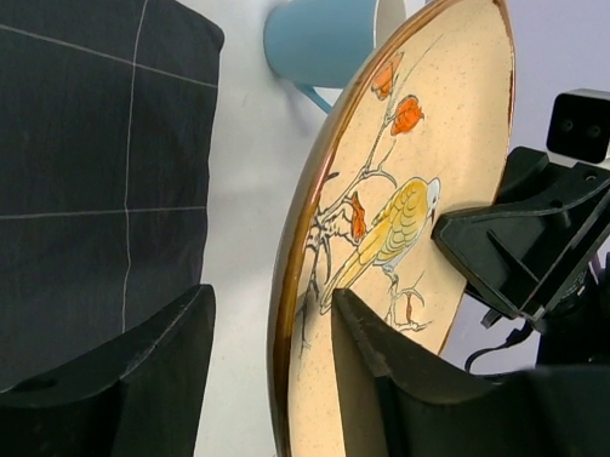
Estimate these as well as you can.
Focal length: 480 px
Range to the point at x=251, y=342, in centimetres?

43.5 centimetres

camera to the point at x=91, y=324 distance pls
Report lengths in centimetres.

27.2 centimetres

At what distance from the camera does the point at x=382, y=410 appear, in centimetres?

6.8 centimetres

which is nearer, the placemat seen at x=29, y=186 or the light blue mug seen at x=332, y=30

The placemat

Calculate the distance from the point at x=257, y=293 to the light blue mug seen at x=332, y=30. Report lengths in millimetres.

231 millimetres

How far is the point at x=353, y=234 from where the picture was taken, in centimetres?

16.5 centimetres

